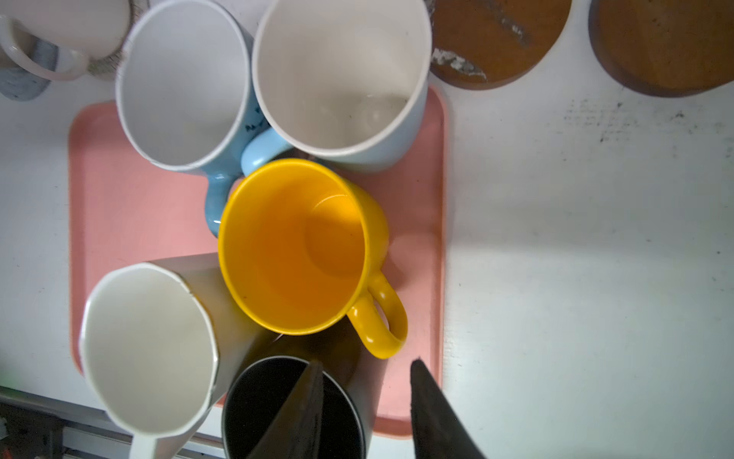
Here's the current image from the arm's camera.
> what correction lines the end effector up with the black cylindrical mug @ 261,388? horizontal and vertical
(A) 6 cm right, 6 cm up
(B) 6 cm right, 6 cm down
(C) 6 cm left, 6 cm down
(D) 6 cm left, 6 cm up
(C)
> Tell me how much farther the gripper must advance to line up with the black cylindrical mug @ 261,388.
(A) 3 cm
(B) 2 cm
(A)
